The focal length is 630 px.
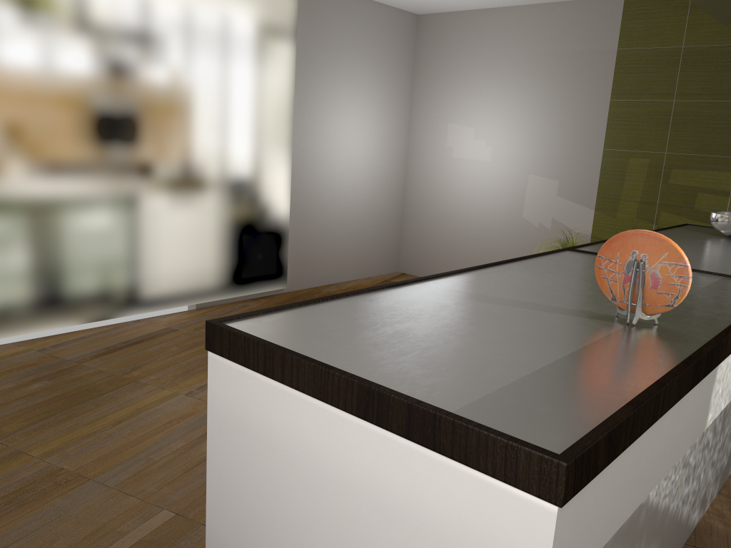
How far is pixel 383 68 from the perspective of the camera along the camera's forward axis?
637 cm

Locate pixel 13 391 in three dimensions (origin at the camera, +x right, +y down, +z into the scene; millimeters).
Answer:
(-1903, 636, 3427)

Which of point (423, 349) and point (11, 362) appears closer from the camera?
point (423, 349)

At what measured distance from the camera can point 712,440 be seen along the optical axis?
8.22 ft

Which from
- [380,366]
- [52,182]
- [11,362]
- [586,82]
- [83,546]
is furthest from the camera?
[586,82]

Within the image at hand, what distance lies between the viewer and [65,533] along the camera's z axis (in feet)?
7.49

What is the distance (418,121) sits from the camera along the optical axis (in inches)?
267

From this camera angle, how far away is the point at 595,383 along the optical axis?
0.94 meters

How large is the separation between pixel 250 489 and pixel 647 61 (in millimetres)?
5273

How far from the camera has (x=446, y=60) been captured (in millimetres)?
6455

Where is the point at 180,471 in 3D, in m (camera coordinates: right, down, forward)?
(-0.80, 0.85, 2.74)

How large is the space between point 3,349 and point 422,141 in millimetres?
4431

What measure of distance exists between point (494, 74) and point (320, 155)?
6.12 ft

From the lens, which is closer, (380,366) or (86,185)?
(380,366)

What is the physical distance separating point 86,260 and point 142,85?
4.24ft

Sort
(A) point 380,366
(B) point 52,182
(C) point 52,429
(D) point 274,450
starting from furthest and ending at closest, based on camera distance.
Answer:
(B) point 52,182
(C) point 52,429
(D) point 274,450
(A) point 380,366

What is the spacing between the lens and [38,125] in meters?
4.01

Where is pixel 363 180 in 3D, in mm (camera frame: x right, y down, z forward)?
(-25, -949, 6450)

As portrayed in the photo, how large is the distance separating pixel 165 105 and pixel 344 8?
2.12 m

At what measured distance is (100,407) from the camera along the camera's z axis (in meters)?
3.30

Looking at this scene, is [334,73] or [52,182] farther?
[334,73]

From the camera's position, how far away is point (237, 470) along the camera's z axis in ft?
3.60

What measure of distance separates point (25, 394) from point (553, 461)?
341cm
